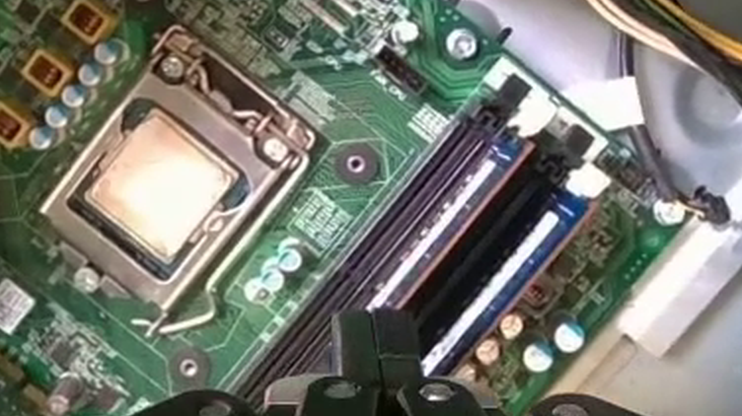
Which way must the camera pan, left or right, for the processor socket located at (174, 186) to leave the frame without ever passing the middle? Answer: right
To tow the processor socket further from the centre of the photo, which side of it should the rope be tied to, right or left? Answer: left
